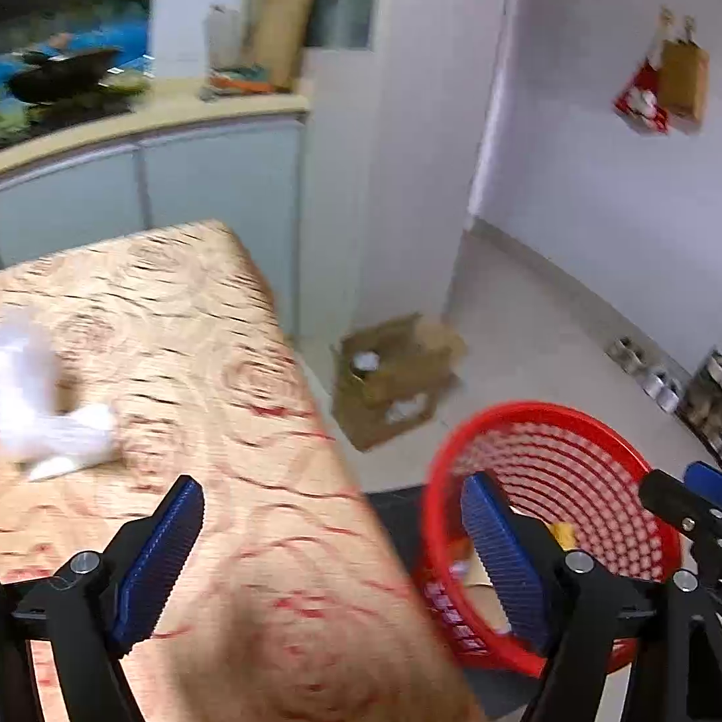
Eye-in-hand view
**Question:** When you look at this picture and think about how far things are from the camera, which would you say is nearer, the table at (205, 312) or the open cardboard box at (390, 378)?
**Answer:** the table

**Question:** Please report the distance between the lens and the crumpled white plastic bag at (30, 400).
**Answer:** 19 cm

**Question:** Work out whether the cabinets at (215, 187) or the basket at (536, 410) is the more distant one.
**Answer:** the cabinets

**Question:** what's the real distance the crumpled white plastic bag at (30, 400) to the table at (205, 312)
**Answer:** 17 cm

